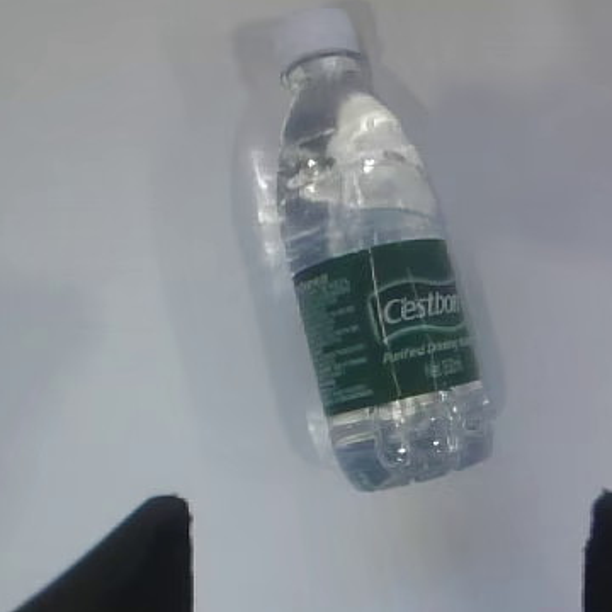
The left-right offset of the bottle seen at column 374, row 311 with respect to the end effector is 3 millimeters left.
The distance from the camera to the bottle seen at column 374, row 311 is 284 millimeters.
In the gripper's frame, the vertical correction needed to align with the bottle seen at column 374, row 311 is 22 millimeters down.
